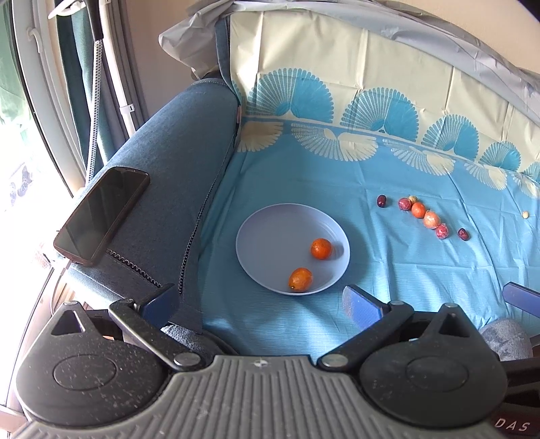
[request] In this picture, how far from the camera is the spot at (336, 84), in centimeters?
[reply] Roughly 62.6 cm.
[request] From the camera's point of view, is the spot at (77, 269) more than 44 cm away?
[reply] Nope.
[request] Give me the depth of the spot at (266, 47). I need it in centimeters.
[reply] Roughly 58.0 cm.
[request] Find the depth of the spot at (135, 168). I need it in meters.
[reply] Roughly 0.345 m.
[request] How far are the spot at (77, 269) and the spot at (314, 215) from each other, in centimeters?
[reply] Roughly 40.2 cm.
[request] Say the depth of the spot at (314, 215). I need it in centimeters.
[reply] Roughly 47.4 cm.
